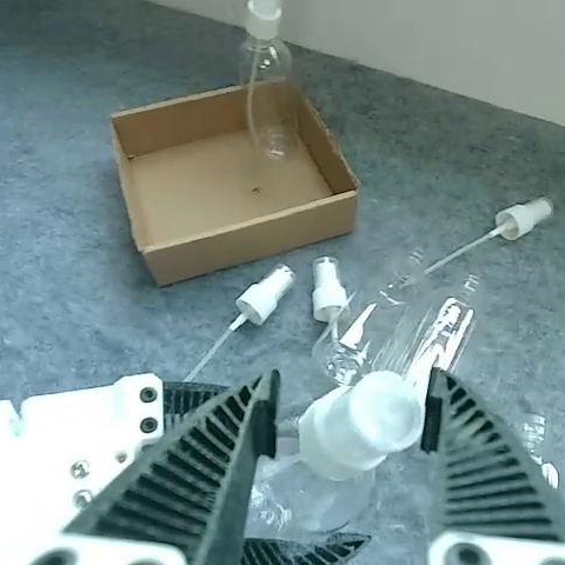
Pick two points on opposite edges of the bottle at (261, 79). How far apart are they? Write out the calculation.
Actual size ~ 3.8 cm
Edge pixels: (241, 82), (291, 76)
Size in pixels = sqrt((291 - 241)**2 + (82 - 76)**2) = 50 px
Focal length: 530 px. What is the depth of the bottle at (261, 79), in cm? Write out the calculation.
Depth = focal length * actual size / size in pixels = 530 * 3.8 / 50 = 40.3 cm
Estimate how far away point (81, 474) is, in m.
0.156
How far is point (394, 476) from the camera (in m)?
0.300
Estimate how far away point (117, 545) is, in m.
0.070
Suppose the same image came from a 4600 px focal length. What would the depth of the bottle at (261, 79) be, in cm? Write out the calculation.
Depth = focal length * actual size / size in pixels = 4600 * 3.8 / 50 = 349.6 cm
